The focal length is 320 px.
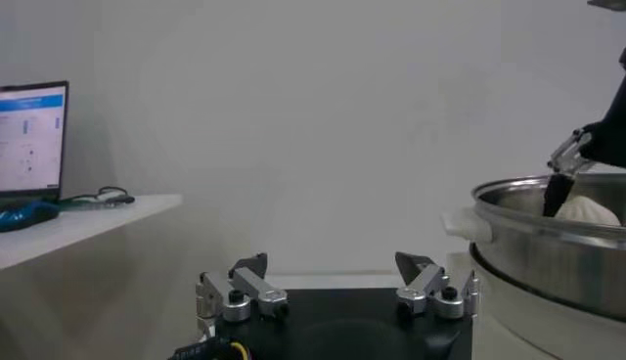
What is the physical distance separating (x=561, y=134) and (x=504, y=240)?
42.9cm

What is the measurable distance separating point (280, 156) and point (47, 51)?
621mm

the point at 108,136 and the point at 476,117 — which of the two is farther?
the point at 108,136

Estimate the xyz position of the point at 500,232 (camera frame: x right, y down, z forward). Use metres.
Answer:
(0.186, 0.050, 0.322)

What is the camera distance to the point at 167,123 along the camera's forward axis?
2.408 feet

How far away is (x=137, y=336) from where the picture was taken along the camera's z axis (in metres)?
0.825

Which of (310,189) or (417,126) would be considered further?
(310,189)

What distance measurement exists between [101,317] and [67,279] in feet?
0.435

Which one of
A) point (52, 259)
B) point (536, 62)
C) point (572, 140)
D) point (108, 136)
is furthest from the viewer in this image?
point (52, 259)

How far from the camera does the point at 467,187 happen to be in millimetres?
649

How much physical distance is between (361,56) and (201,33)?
1.145 ft

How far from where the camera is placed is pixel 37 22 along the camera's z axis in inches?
29.63

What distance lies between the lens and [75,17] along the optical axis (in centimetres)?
73.8

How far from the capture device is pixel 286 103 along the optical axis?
0.682 metres

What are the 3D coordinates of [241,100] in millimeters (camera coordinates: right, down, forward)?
(-163, -180, 698)

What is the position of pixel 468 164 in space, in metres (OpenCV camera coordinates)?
(0.304, -0.036, 0.642)

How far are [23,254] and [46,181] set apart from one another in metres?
0.398

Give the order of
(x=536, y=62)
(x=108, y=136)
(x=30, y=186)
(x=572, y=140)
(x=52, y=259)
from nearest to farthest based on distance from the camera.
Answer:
1. (x=572, y=140)
2. (x=536, y=62)
3. (x=30, y=186)
4. (x=108, y=136)
5. (x=52, y=259)

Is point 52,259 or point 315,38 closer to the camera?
point 315,38

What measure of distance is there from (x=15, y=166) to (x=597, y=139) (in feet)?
3.233

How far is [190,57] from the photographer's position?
2.308ft

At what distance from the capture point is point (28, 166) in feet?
2.172

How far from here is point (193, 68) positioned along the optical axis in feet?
2.317
